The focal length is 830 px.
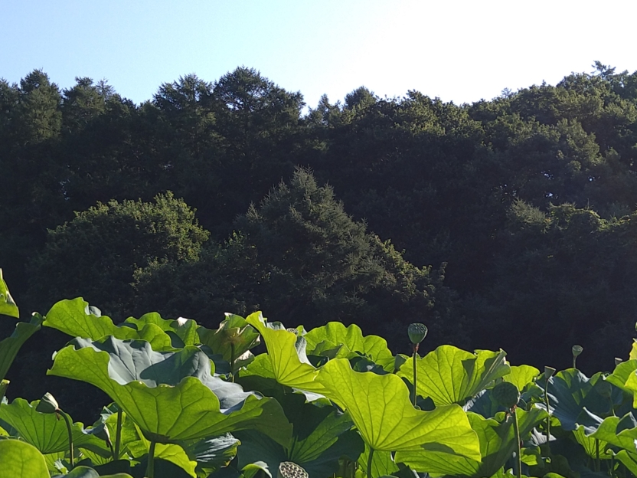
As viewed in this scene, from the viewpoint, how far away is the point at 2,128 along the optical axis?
49.4 ft

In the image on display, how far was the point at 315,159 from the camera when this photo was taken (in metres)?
15.8

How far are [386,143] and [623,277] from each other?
205 inches

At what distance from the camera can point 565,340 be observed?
42.1ft

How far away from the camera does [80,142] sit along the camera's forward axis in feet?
50.2

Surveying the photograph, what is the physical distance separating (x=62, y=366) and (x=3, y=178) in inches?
577

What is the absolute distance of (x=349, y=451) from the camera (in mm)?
1004

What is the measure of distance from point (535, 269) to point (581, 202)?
1.95m

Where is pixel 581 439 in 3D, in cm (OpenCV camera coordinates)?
(36, 27, 111)

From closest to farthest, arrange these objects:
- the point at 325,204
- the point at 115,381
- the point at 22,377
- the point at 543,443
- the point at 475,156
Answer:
1. the point at 115,381
2. the point at 543,443
3. the point at 22,377
4. the point at 325,204
5. the point at 475,156

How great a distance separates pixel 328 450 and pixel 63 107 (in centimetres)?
1642

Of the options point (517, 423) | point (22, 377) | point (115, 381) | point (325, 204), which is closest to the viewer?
point (115, 381)

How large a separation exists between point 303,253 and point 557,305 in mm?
4082

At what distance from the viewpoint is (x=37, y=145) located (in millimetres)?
15000

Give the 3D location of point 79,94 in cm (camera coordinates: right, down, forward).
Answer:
(-466, -281, 1644)

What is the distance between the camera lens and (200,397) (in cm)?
79

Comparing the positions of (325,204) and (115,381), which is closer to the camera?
(115,381)

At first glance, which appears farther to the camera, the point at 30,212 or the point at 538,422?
the point at 30,212

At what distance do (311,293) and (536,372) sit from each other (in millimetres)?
10347

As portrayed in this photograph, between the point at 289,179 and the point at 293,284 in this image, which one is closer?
the point at 293,284

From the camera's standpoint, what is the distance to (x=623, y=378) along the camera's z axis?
139 cm

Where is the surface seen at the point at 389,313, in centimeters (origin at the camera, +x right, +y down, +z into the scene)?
(108, 113, 1252)

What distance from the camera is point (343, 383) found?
2.99 feet
